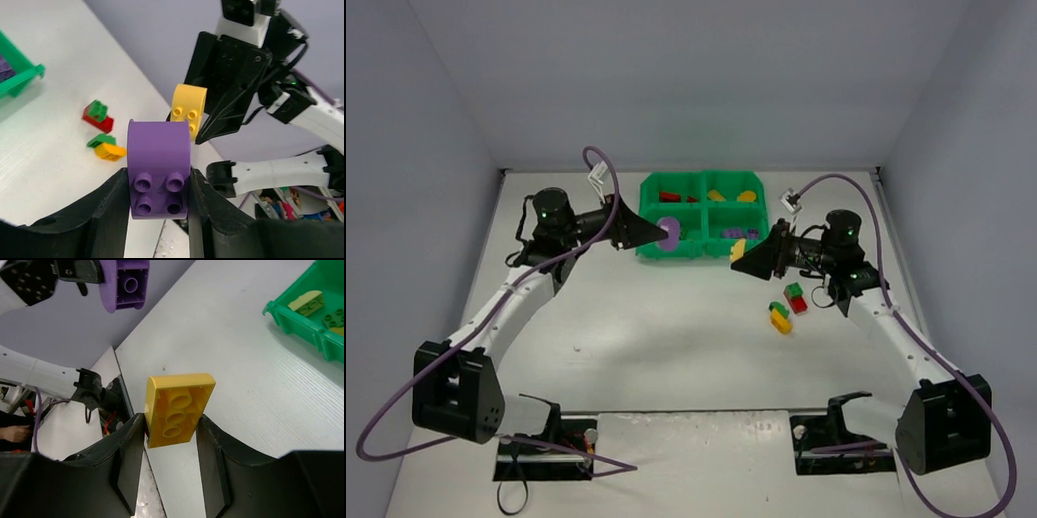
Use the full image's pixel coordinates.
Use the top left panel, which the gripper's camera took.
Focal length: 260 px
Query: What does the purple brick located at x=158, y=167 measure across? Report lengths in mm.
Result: 31 millimetres
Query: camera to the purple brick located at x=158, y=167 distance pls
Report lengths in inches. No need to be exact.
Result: 5 inches
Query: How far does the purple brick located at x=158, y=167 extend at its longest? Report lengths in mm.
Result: 53 millimetres
